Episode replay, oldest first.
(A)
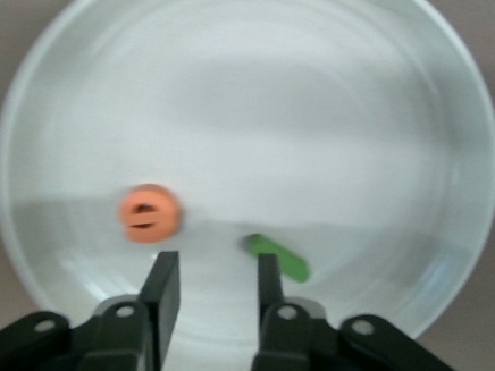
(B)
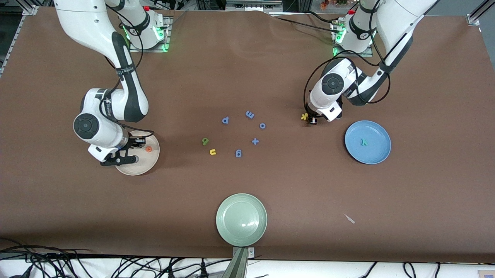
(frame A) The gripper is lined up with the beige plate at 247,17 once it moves 1 centimetre right and 10 centimetres up.
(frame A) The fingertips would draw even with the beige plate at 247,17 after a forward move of 2 centimetres.
